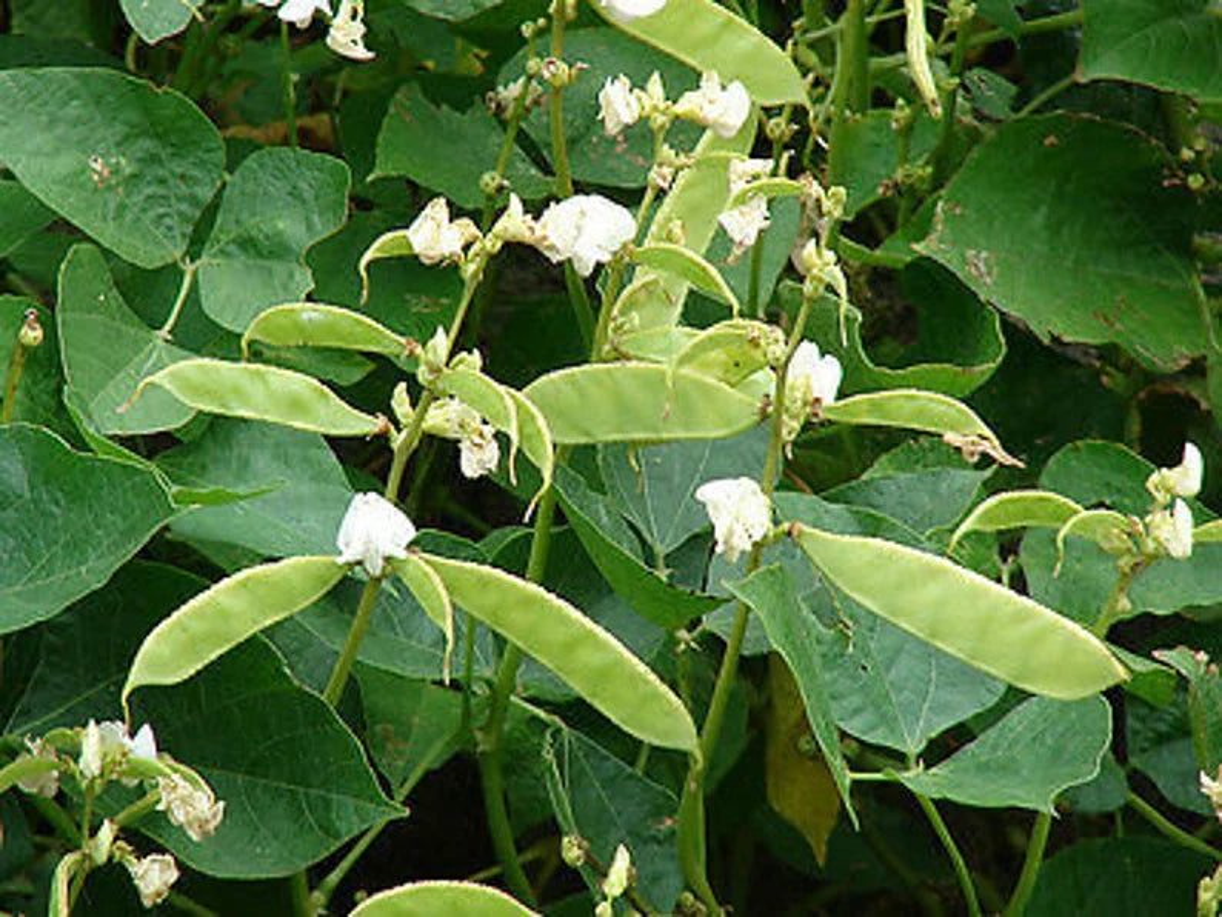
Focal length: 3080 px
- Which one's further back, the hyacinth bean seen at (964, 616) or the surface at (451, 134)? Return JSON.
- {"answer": "surface at (451, 134)"}
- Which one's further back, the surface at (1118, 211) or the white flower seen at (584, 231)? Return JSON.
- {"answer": "surface at (1118, 211)"}
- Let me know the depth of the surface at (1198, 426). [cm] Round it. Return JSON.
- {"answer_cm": 93}
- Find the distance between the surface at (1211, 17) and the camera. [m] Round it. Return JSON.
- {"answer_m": 0.86}
